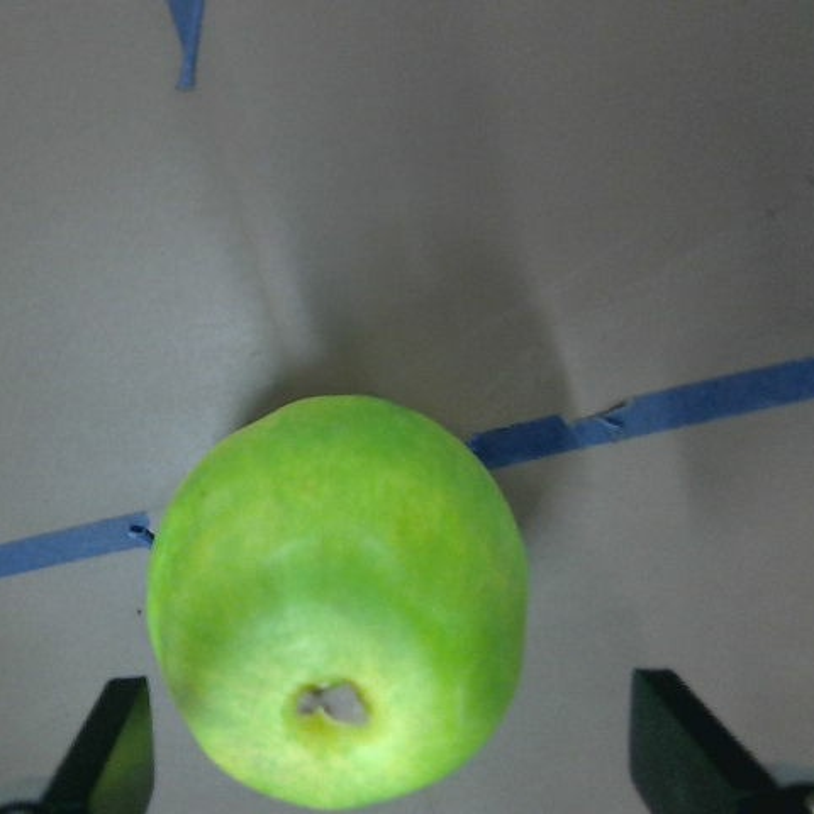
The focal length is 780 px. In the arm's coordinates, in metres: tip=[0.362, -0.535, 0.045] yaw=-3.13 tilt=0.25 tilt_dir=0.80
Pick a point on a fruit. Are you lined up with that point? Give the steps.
Fruit: at (338, 592)
Going straight down, the gripper lands at: (387, 696)
Error right in the image ≈ -0.007 m
Error up in the image ≈ 0.033 m
Image right, in the arm's axes = (cos(yaw), sin(yaw)) = (cos(-3.13), sin(-3.13)) = (-1.000, -0.012)
Image up, in the arm's axes = (-sin(yaw), cos(yaw)) = (0.012, -1.000)
Move = error right × image right + error up × image up = -0.007 × (-1.000, -0.012) + 0.033 × (0.012, -1.000) = (0.007, -0.033) m
Target = tip + move = (0.362, -0.535) + (0.007, -0.033) = (0.369, -0.568) m
Length of the move = √(0.007² + (-0.033)²) = 0.034 m
Lined up (within 0.02 m)? 0.034 ≥ 0.02, so no
